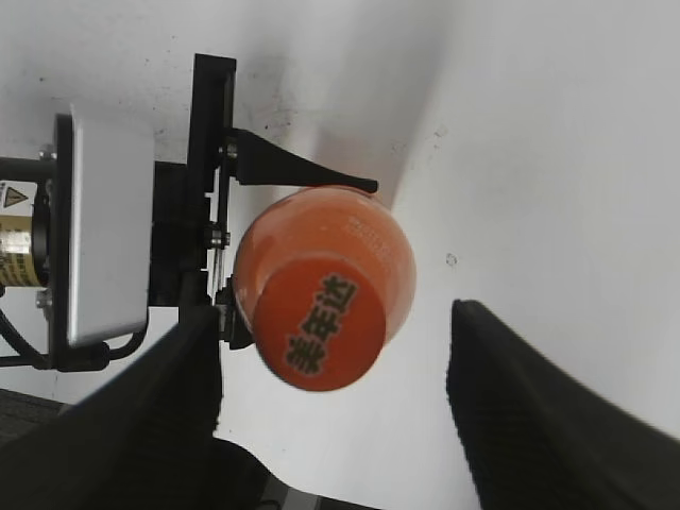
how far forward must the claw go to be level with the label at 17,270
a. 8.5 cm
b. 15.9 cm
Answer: a
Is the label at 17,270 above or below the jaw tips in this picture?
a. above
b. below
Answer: a
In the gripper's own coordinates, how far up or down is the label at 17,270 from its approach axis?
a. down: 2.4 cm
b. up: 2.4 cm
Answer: a
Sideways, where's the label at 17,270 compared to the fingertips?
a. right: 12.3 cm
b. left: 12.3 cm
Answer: b
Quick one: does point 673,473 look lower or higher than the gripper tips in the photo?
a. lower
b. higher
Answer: a
